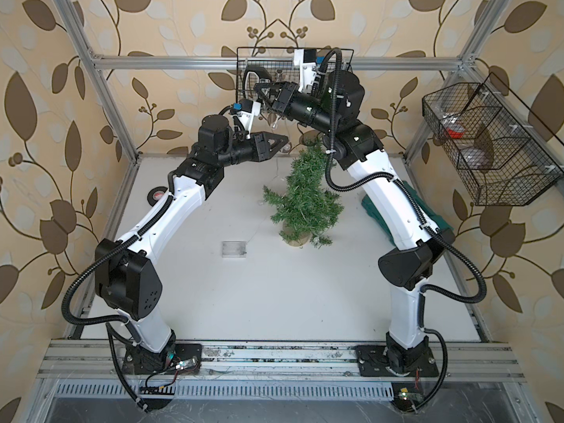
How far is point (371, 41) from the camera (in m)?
0.90
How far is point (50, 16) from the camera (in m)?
0.80
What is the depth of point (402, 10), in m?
0.83
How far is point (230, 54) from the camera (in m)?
0.93
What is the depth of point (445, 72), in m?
0.97
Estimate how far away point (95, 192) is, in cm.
100.9
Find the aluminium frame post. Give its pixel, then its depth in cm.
(87, 59), 92.1 cm
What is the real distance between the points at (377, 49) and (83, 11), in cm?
89.5
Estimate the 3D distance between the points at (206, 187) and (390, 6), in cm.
74.4
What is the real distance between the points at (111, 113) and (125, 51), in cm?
26.0
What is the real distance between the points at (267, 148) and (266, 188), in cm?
26.1
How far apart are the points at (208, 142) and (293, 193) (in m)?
0.27
